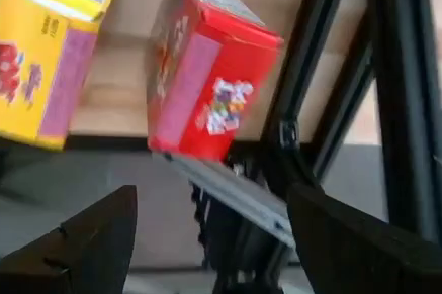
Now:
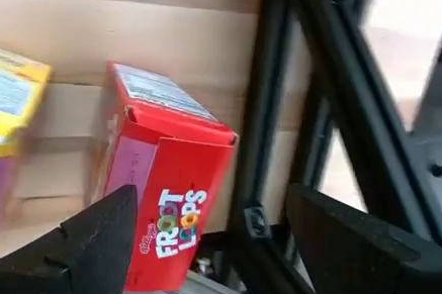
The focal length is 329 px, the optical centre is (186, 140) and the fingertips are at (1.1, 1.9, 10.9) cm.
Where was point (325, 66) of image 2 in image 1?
out of view
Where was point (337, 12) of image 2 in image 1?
out of view
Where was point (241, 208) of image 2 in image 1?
[277, 120]
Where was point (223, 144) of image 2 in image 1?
[272, 48]
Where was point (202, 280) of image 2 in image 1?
[232, 173]
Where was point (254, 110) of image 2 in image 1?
[305, 28]
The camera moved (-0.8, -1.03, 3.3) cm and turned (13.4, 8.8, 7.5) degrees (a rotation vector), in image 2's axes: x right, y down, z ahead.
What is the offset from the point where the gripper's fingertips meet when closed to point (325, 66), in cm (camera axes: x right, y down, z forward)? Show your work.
Same point in image 1: out of view, so can't triangulate
Estimated depth: about 16.6 cm
Right of the camera = (x - centre x) * depth / focal length = (325 - 186) * 16.6 / 329 = 7.0 cm
Down from the camera = (y - centre y) * depth / focal length = (66 - 140) * 16.6 / 329 = -3.7 cm
Offset = (right, down, depth) - fingertips = (7.0, -3.7, 16.6) - (1.1, 1.9, 10.9) = (5.9, -5.6, 5.7) cm
Between the fingers? no
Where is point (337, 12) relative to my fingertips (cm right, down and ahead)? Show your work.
Same point in image 1: out of view, so can't triangulate
Estimated depth: about 16.8 cm
Right of the camera = (x - centre x) * depth / focal length = (337 - 186) * 16.8 / 329 = 7.7 cm
Down from the camera = (y - centre y) * depth / focal length = (12 - 140) * 16.8 / 329 = -6.5 cm
Offset = (right, down, depth) - fingertips = (7.7, -6.5, 16.8) - (1.1, 1.9, 10.9) = (6.6, -8.4, 5.9) cm
Between the fingers? no
